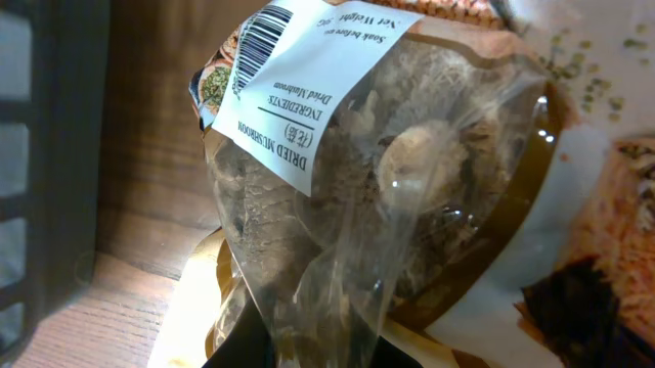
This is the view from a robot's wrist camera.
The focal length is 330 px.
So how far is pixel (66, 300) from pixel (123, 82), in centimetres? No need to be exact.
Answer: approximately 11 cm
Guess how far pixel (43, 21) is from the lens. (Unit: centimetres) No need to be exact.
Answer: approximately 12 cm
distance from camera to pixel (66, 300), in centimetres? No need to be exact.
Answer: approximately 16 cm
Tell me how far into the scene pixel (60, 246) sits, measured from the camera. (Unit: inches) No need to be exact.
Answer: approximately 6 in
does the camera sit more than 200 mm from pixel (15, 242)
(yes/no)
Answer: no
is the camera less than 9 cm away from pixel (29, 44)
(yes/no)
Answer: no
